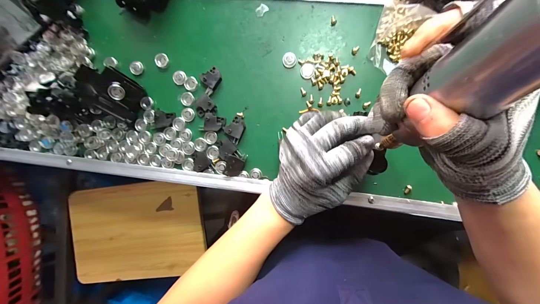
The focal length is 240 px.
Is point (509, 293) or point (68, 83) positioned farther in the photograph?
point (68, 83)

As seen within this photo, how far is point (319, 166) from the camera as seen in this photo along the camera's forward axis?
0.710 ft

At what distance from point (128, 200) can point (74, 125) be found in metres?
0.315

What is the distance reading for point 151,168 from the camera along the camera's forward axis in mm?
332

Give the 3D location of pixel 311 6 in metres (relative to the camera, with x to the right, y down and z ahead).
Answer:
(0.056, -0.196, 0.315)

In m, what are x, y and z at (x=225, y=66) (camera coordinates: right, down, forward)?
(-0.062, -0.118, 0.327)

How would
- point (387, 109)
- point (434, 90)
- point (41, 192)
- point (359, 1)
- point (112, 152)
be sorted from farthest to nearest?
point (41, 192)
point (112, 152)
point (359, 1)
point (387, 109)
point (434, 90)

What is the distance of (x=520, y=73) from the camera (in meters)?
0.107

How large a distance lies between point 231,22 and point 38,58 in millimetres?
288

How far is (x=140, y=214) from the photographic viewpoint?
0.606 m

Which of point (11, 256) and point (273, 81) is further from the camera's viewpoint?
point (11, 256)

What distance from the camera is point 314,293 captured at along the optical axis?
0.203m

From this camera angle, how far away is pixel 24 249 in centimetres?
55.2

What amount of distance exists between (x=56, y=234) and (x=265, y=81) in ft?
2.190

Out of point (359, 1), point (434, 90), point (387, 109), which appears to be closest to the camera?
point (434, 90)

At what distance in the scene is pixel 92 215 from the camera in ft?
1.865

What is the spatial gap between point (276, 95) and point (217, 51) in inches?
4.01

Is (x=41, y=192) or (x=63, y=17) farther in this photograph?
(x=41, y=192)

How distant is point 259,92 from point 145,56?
176 mm

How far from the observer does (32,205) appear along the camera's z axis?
22.62 inches

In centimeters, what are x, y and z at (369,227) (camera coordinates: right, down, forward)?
(16.1, 12.1, 37.9)

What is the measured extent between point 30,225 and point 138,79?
530 mm

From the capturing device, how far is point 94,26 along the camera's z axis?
0.346m
